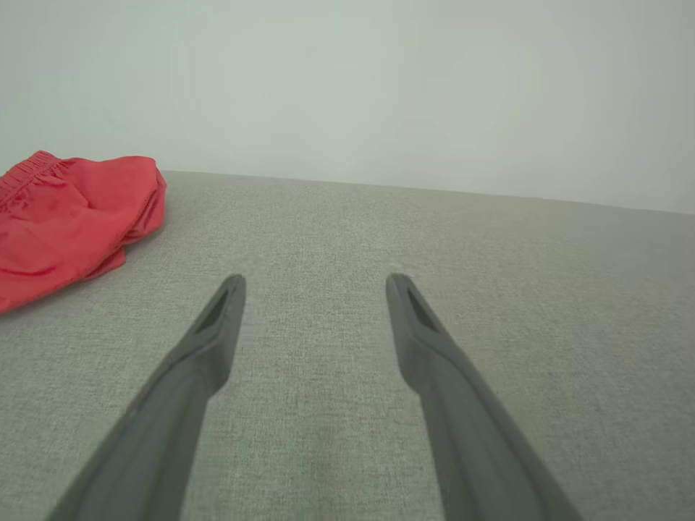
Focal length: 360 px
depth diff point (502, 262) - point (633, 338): 2.4 in
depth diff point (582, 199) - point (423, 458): 20.7 in
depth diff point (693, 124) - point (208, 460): 19.4 in
